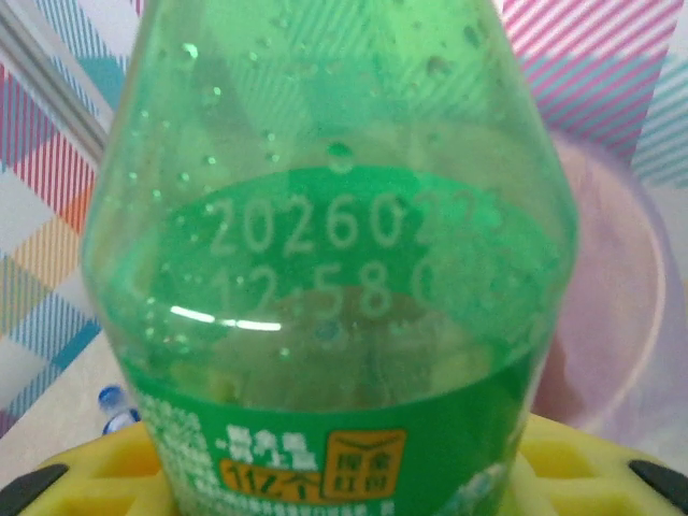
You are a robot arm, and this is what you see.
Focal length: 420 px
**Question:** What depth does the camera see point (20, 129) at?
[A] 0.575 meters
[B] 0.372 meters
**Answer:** A

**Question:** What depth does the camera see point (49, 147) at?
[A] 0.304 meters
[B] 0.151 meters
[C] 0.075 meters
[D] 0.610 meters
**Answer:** D

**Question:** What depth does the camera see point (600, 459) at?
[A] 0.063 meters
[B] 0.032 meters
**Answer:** A

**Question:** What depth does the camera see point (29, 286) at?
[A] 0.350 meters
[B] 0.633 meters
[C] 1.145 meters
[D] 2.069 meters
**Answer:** B

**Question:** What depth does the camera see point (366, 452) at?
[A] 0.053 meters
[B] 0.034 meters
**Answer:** B

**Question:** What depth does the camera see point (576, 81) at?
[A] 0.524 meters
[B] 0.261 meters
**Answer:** B

